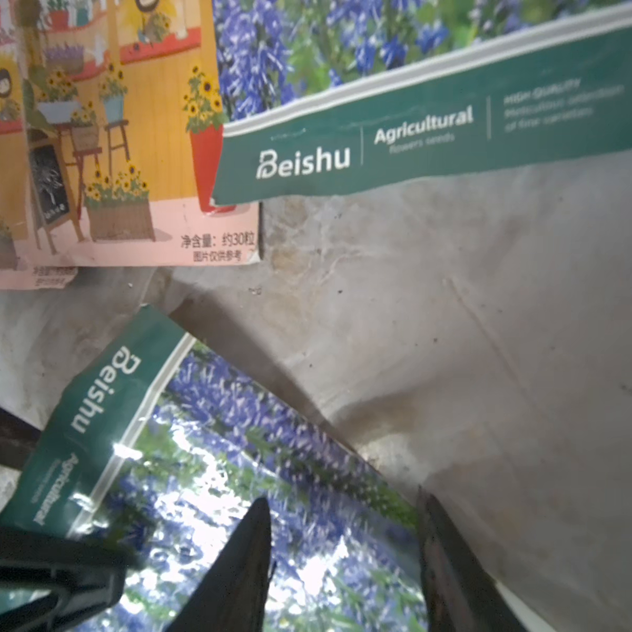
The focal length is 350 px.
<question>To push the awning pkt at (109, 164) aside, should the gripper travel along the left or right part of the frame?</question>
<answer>left</answer>
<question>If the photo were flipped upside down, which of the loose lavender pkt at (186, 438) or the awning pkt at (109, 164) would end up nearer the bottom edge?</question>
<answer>the awning pkt</answer>
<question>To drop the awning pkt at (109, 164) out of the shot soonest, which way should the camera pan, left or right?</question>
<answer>right</answer>
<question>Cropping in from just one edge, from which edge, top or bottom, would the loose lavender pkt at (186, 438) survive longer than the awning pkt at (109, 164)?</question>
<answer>top</answer>
